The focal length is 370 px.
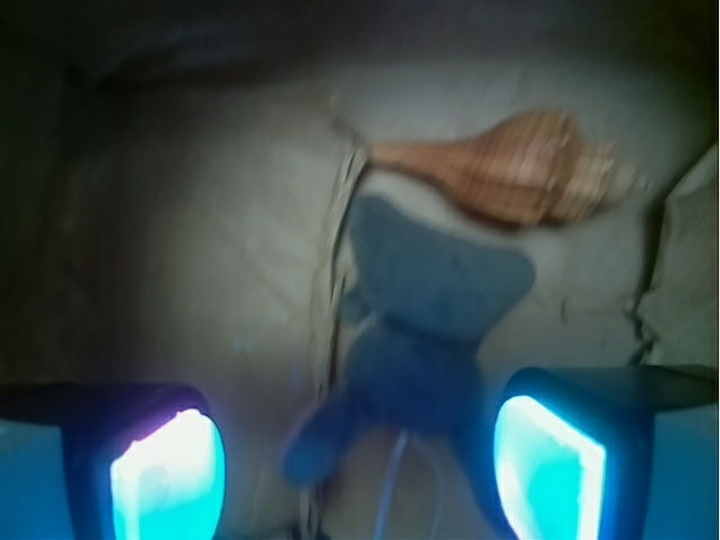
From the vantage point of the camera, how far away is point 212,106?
124mm

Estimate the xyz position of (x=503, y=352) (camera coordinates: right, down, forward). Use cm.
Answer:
(5.3, 2.6, 12.1)

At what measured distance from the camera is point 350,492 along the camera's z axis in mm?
127

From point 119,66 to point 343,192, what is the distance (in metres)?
0.083

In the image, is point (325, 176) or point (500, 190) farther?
point (325, 176)

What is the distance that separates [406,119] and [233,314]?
0.088 metres

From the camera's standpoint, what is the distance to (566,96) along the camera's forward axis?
114 mm

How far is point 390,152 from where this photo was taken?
0.116 m

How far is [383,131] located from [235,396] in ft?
0.343

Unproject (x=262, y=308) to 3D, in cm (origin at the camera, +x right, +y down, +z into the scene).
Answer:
(-2.8, 1.2, 13.0)

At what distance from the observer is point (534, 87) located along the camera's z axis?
11.4cm

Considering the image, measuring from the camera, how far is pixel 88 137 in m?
0.125

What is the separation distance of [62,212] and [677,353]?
8.36 inches

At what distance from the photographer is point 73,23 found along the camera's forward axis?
0.091 m

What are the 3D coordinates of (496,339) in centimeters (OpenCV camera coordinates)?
(5.1, 2.1, 12.2)

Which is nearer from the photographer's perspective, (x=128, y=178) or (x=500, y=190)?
(x=500, y=190)

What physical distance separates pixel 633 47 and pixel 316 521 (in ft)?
0.617

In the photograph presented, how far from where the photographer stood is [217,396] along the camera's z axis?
0.434 ft

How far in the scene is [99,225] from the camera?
0.431 feet

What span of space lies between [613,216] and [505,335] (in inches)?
2.08
